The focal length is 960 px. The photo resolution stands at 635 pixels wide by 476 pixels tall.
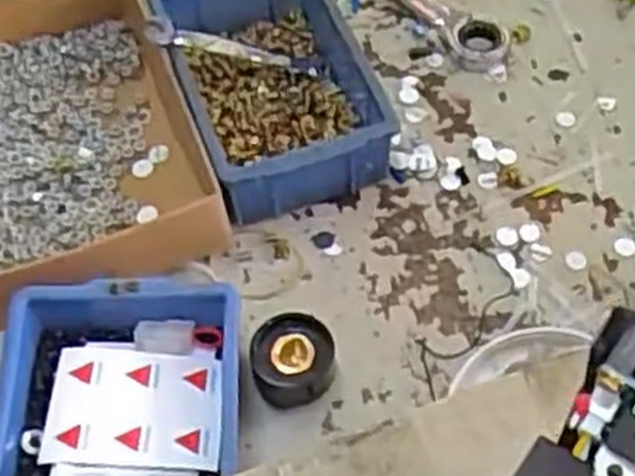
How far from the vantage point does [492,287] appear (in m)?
0.486

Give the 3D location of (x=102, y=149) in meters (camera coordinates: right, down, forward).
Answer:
(-0.112, -0.047, 0.521)

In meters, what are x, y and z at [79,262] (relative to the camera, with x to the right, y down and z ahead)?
(-0.108, 0.011, 0.456)

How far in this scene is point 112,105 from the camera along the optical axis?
53.7 cm

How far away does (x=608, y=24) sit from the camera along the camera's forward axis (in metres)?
0.571

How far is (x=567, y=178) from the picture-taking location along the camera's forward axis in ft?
1.697

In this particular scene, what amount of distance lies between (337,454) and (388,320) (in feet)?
0.428

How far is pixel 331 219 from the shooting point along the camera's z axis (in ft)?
1.688

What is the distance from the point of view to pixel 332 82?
546 millimetres

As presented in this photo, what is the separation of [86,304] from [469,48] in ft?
0.893

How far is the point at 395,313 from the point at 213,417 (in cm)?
11.2

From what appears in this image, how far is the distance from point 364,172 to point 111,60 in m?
0.159

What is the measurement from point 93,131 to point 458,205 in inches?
7.83

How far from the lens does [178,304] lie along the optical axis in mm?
435

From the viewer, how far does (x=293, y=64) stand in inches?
21.36

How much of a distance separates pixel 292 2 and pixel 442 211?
0.154m

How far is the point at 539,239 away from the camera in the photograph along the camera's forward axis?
0.499 metres

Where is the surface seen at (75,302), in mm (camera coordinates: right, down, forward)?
(-105, 28, 435)
